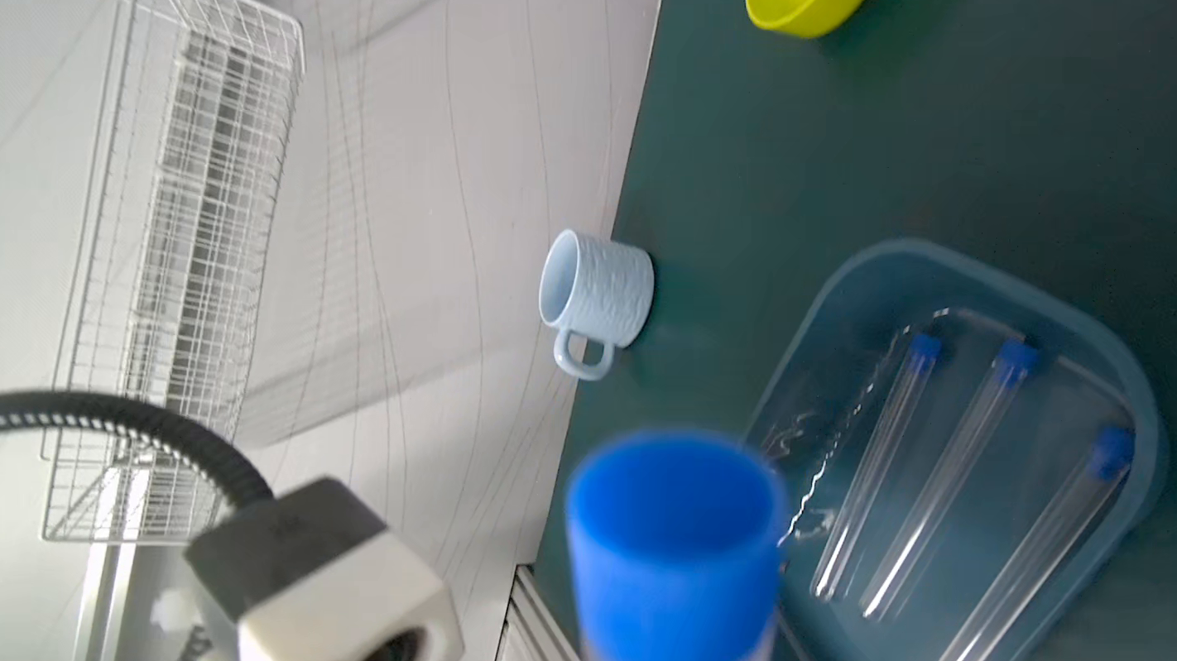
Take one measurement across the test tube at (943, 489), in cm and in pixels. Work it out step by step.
Actual size: about 15.6 cm
Endpoints: (874, 618), (1023, 342)
Size in the image = sqrt((1023 - 874)^2 + (618 - 342)^2) = 314 px
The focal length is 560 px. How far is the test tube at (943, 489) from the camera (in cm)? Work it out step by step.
Depth = focal length * actual size / size in the image = 560 * 15.6 / 314 = 27.8 cm
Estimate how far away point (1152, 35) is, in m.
0.26
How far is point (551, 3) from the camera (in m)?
0.62
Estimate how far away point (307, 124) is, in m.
0.53
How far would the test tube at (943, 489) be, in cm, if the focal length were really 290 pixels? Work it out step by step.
Depth = focal length * actual size / size in the image = 290 * 15.6 / 314 = 14.4 cm
